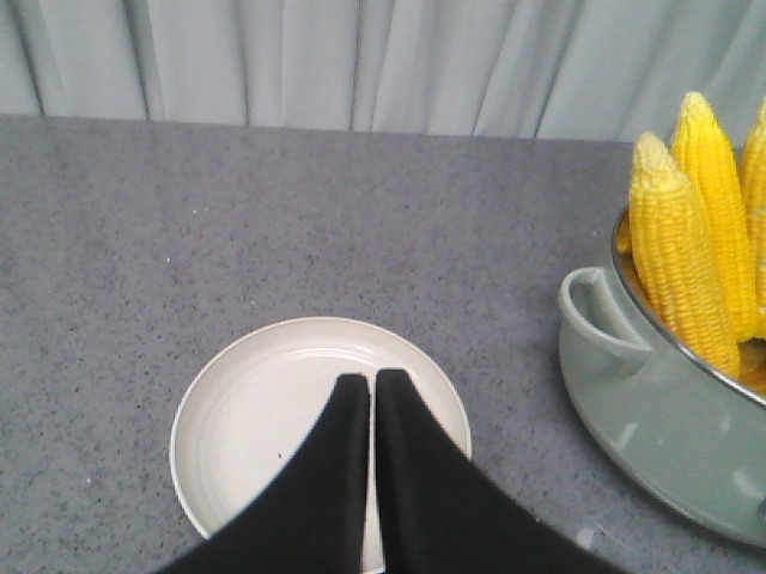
whats the distance gripper tips -> the white plate @ (x=241, y=408)
Give it in inches.
I'd put it at 12.8 in.
